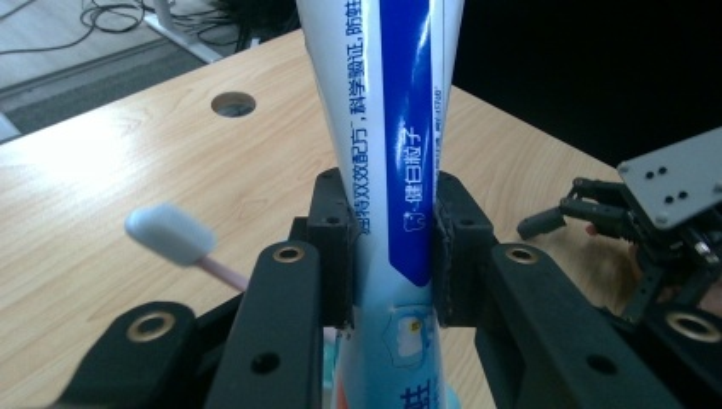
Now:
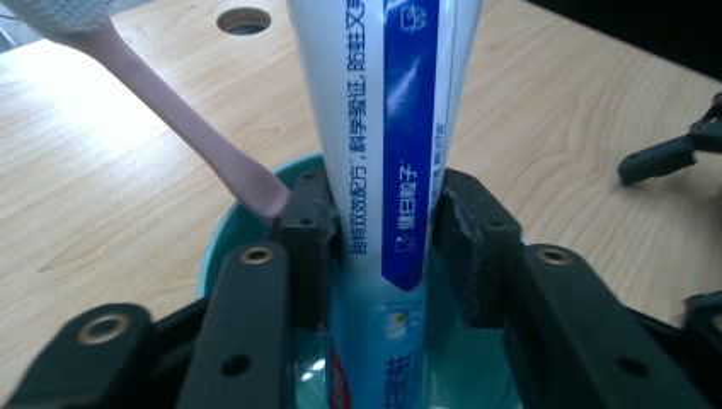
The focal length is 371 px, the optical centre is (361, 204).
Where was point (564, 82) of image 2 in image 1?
[484, 158]
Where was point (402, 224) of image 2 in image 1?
moved
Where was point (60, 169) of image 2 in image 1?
[93, 236]
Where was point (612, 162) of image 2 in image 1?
[515, 223]
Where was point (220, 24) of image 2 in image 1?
[214, 106]
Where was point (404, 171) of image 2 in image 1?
moved
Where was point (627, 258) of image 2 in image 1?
hidden
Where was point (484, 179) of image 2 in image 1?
hidden
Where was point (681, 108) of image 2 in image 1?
[567, 178]
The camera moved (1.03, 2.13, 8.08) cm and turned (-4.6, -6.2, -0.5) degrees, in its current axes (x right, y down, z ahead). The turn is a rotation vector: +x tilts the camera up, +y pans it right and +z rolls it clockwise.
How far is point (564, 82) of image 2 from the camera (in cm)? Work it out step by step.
In image 1: (484, 158)
Lens distortion: small
Without the rotation = (484, 158) rotated by (4.6, 6.2, 0.5) degrees = (533, 126)
Parallax in y = 126 - 82 = 44 px
Pixels from centre = 126 - 204 = -78 px
Depth = (focal length * move down - pixels from centre * move ahead) / parallax = (371 * 2.13 - (-78) * 8.08) / 44 = (790.23 - (-630.24)) / 44 = 1420.47 / 44 = 32.3 cm
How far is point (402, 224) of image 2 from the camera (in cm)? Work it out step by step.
In image 1: it moved, so can't triangulate
Depth by eye: about 8.5 cm
